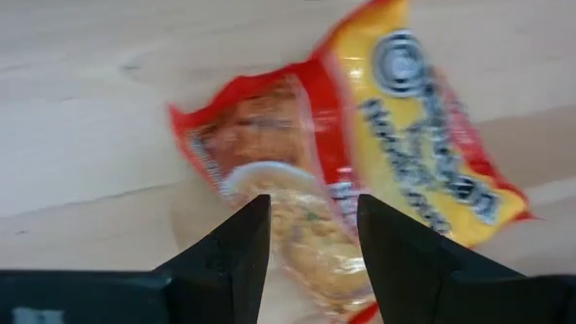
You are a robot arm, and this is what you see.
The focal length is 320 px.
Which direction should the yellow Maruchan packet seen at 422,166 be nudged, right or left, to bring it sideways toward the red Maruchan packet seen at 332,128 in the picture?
left
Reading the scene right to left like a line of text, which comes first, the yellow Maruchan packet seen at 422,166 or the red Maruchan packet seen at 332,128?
the yellow Maruchan packet
